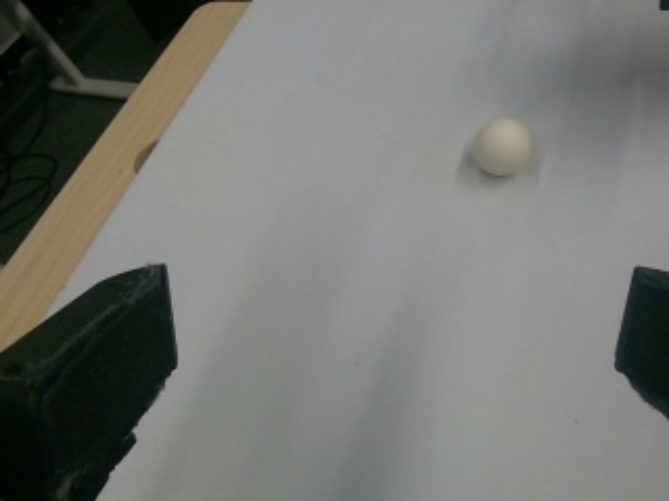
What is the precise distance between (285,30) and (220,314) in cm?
31.6

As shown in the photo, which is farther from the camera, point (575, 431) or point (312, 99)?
point (312, 99)

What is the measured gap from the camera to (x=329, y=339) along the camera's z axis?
299mm

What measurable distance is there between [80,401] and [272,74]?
0.430 meters

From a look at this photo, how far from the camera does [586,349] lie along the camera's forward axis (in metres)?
0.259

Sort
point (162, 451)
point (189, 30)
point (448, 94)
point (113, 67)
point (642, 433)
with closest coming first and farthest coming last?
point (642, 433)
point (162, 451)
point (448, 94)
point (189, 30)
point (113, 67)

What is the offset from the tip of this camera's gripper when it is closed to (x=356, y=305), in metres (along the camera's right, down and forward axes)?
(0.000, 0.030, 0.194)

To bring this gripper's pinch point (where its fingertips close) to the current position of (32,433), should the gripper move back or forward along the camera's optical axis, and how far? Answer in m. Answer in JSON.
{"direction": "back", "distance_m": 0.056}

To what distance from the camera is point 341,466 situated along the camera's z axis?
0.259m

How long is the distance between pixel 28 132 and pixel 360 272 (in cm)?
184.0

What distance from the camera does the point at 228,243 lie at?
1.168 ft

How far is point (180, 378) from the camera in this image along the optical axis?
308 millimetres

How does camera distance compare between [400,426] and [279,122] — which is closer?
[400,426]

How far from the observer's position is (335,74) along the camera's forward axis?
1.400 ft

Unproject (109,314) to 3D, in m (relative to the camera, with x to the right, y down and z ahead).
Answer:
(-0.034, 0.010, 0.070)

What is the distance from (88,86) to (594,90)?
5.986ft

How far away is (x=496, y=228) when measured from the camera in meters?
0.311

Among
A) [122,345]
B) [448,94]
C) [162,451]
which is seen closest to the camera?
[122,345]

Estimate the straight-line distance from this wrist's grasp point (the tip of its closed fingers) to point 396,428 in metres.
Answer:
0.179

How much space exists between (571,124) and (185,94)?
377mm

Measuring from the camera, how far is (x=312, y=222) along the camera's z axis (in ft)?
1.144

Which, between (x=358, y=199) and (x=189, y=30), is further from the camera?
(x=189, y=30)

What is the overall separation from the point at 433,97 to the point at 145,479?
1.160ft

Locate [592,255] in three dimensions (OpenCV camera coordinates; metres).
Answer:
(0.168, 0.003, 0.286)

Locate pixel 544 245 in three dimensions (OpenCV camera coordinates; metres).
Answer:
(0.141, -0.003, 0.298)

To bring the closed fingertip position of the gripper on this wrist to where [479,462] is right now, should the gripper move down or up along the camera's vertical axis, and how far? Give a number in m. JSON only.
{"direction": "down", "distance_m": 0.109}

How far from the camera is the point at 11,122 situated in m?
1.749
